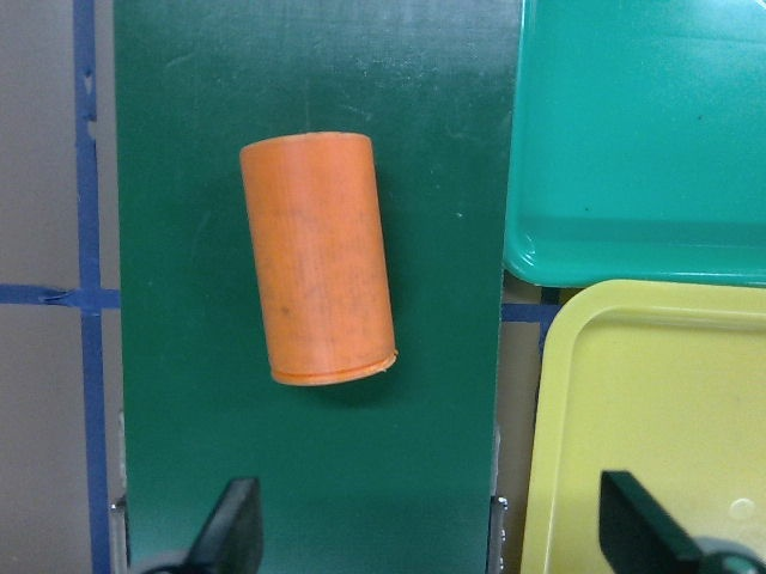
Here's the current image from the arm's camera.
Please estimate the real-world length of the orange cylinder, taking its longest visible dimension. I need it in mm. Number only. 79
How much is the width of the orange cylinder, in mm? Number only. 43
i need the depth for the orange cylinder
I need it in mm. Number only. 173
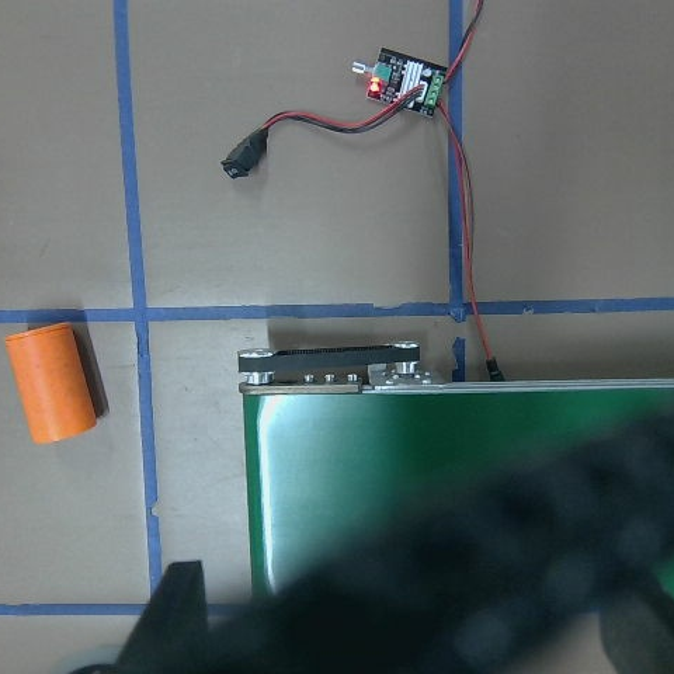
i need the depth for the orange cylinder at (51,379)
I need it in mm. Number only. 468
